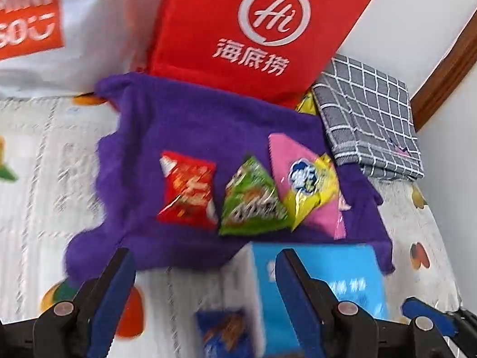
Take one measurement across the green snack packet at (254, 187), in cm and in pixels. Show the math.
Physical size ≈ 7.2 cm
Edge pixels: (254, 157), (254, 234)
Size in the image = 234 − 157 = 77 px
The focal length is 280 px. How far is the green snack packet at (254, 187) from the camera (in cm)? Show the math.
Distance from the camera = focal length × physical size ÷ size in the image = 280 × 7.2 ÷ 77 = 26.2 cm
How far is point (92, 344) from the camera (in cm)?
6.5
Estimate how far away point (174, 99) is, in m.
0.327
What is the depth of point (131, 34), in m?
0.281
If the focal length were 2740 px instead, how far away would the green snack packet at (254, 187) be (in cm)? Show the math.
Distance from the camera = focal length × physical size ÷ size in the image = 2740 × 7.2 ÷ 77 = 256.2 cm
